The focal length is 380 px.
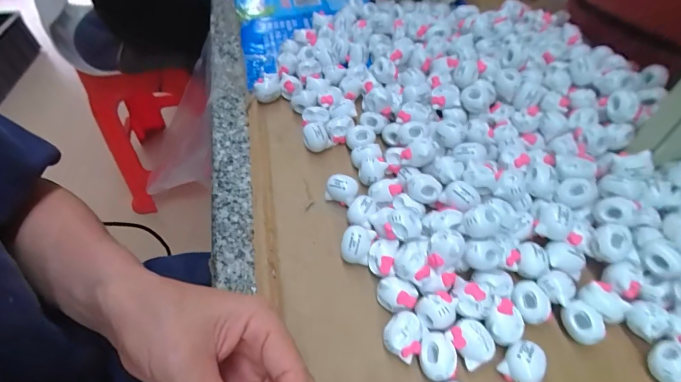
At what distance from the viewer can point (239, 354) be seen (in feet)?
0.689

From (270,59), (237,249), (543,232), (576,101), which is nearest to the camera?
(543,232)

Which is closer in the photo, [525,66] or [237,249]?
[237,249]

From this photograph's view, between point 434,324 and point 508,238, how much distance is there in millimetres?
87

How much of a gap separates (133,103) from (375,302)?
49.65 inches

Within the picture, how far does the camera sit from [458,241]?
0.241 metres

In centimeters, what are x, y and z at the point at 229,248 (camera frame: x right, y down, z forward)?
(-8.5, 4.5, 29.2)

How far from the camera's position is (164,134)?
135.1cm

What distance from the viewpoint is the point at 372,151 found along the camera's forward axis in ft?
1.048

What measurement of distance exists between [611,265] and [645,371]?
0.064 metres

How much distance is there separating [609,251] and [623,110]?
4.73 inches

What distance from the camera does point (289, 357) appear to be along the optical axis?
0.618 feet

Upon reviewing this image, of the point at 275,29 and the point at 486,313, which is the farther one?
the point at 275,29

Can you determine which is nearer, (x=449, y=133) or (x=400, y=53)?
(x=449, y=133)

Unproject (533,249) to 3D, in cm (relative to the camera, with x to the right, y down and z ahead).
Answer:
(13.1, 4.0, 25.8)

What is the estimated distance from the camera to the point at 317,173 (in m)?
0.325

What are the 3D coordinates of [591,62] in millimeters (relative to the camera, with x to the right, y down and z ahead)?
(217, -112, 329)

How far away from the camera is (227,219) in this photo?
1.011 ft

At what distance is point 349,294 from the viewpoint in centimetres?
25.7

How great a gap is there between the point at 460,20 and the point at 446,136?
0.582 ft

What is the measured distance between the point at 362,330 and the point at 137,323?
0.128m

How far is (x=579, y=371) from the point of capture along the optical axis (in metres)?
0.229

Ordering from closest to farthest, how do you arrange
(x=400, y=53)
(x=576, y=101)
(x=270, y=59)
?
1. (x=576, y=101)
2. (x=400, y=53)
3. (x=270, y=59)
